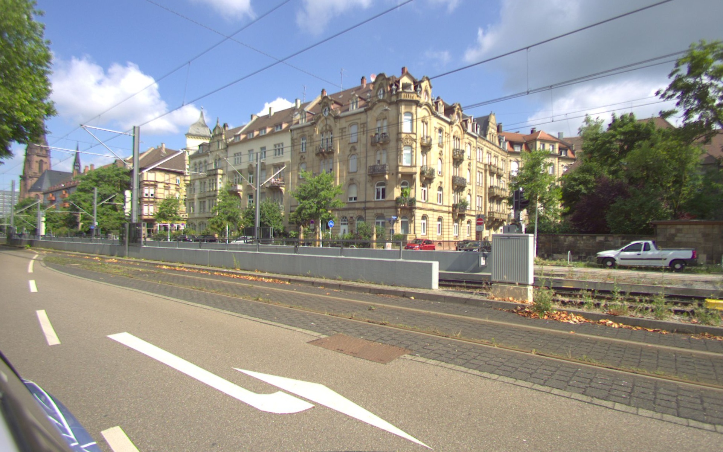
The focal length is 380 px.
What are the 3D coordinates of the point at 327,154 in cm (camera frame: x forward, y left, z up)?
(4827, 370, 881)

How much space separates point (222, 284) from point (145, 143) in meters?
14.2

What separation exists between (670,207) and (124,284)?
2927 cm

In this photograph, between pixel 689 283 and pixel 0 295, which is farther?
pixel 689 283

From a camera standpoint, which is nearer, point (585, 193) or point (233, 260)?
point (233, 260)

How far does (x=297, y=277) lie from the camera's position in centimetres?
1114

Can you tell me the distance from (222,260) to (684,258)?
72.5 ft

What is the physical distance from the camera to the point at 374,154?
143 ft

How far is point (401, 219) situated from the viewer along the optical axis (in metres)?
41.9

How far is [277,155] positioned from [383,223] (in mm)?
21197

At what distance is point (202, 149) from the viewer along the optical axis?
6839 cm

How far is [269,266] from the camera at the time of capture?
1255 cm

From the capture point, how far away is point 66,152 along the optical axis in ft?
59.2

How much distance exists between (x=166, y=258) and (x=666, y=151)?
3377 centimetres

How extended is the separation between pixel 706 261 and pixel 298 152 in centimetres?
4348

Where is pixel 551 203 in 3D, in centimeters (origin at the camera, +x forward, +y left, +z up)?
(2316, -1205, 124)

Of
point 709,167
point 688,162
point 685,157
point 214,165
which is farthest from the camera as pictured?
point 214,165

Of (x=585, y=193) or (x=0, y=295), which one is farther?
(x=585, y=193)

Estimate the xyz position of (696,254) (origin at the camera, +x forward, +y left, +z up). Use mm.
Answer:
(18580, -16861, -1406)

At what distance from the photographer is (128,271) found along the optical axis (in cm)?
1444

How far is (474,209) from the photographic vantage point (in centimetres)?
5517

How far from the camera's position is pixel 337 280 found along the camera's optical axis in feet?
33.8

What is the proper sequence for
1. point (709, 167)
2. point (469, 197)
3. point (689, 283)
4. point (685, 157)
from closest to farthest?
point (689, 283) → point (685, 157) → point (709, 167) → point (469, 197)
